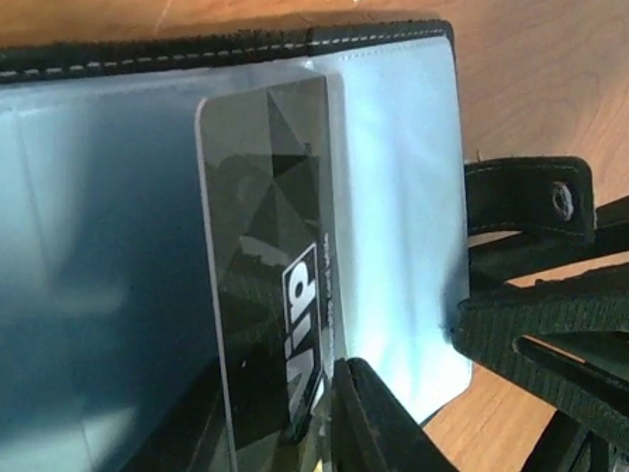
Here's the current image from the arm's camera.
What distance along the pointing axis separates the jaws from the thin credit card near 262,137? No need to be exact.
It's 1 centimetre.
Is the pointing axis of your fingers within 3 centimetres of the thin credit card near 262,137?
no
